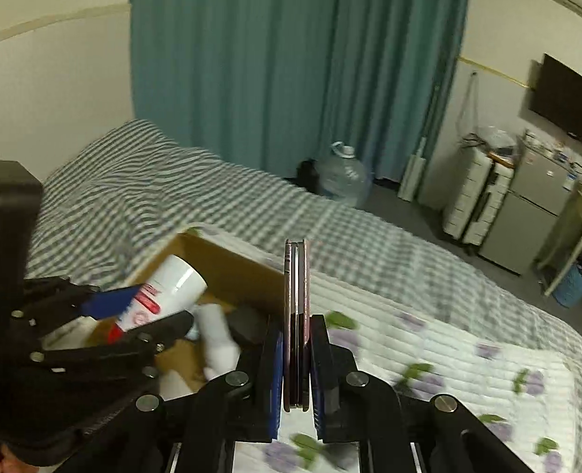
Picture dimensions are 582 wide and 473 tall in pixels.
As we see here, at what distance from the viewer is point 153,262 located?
33.0 centimetres

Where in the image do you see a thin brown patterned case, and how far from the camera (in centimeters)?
[296,321], 10.2 centimeters

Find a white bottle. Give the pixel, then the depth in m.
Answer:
(216, 340), 0.330 m

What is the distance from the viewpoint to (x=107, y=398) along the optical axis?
0.093 m

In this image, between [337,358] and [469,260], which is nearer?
[337,358]

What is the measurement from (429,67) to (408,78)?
0.611 ft

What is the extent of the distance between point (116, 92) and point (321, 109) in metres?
1.719

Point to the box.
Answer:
(239,270)

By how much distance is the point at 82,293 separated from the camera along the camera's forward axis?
154mm

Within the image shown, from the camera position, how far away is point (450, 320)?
38.5 centimetres

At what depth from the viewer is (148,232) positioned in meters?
0.451

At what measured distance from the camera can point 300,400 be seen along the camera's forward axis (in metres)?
0.095

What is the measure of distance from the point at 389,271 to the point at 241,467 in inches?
14.17

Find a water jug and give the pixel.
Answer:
(343, 176)

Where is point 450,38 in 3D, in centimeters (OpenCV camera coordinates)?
(107.5, -136.2, 141.0)

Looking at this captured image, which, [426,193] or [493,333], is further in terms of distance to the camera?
[426,193]

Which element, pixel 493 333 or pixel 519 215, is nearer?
pixel 493 333

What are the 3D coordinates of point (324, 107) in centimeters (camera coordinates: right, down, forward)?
(26.3, -102.6, 213.6)

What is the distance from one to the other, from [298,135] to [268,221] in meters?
1.634

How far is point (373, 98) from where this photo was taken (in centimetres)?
194.4

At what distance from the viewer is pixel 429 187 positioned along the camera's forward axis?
2.023 meters
